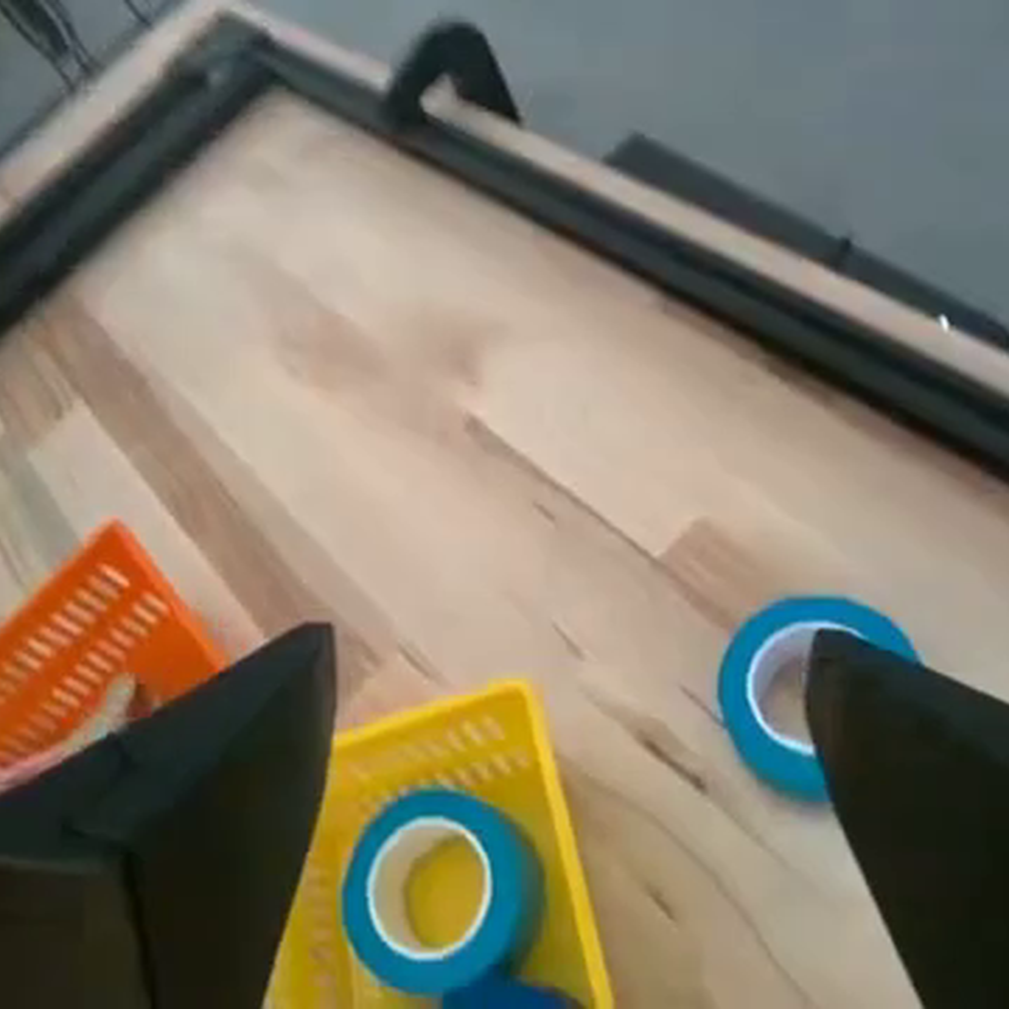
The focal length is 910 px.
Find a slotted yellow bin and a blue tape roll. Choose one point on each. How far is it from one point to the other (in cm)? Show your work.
Slotted yellow bin: pixel (466, 744), depth: about 29.5 cm
Blue tape roll: pixel (427, 817), depth: about 29.6 cm
Gap across the image: about 2.7 cm
Depth gap = 29.6 - 29.5 = 0.1 cm
Straight-line distance = sqrt(gap across the image^2 + depth gap^2) = sqrt(2.7^2 + 0.1^2) = 2.7 cm
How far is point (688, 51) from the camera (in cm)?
169.5
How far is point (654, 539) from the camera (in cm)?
34.5
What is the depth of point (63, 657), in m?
0.384
